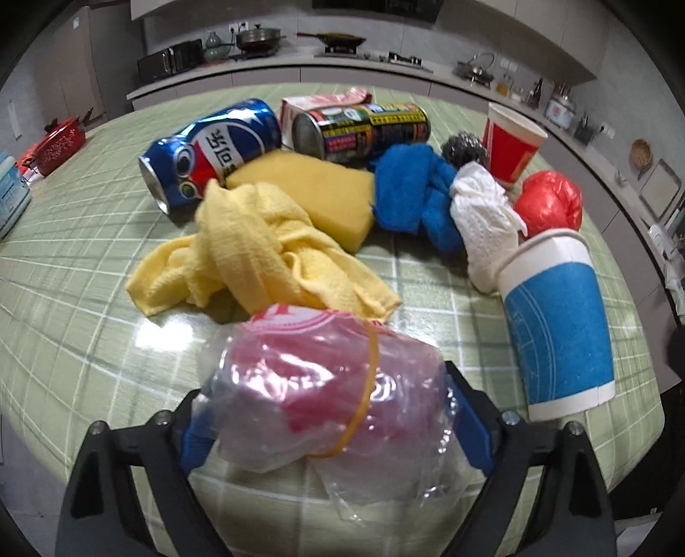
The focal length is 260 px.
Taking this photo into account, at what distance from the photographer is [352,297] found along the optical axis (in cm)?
12.1

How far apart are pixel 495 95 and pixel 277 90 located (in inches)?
63.53

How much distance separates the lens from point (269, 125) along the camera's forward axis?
0.17 m

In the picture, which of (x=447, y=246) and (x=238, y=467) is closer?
(x=238, y=467)

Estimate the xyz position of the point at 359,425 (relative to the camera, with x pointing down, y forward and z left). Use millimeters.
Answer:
(40, 71, -8)

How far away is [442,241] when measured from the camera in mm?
145

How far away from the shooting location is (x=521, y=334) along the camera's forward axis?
0.342 feet

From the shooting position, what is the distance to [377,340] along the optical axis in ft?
0.28

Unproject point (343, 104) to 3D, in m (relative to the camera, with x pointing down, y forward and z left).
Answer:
(-0.182, 0.207, -0.010)

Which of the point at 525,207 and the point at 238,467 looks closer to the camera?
the point at 238,467

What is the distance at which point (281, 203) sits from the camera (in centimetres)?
13.1

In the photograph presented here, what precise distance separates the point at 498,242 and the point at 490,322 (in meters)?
0.05

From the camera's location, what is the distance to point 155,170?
13.6 centimetres

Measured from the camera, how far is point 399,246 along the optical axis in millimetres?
169

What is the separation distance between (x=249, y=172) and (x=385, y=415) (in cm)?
16.9

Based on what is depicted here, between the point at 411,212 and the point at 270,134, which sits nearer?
the point at 411,212

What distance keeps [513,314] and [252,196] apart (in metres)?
0.14
